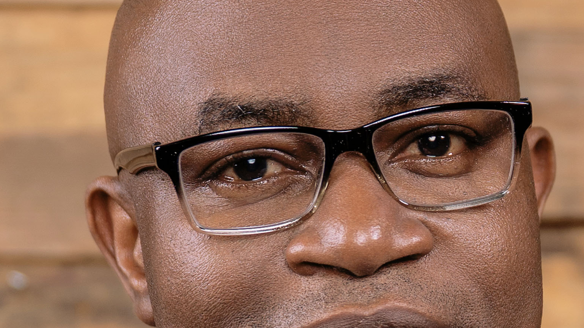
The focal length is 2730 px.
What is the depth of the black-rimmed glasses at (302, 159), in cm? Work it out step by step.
Opposite edges: (115, 170), (531, 117)
Physical span ≈ 16.1 cm
Span in the image = sqrt((531 - 115)^2 + (170 - 117)^2) = 419 px
Distance from the camera = focal length * physical span / span in the image = 2730 * 16.1 / 419 = 104.9 cm
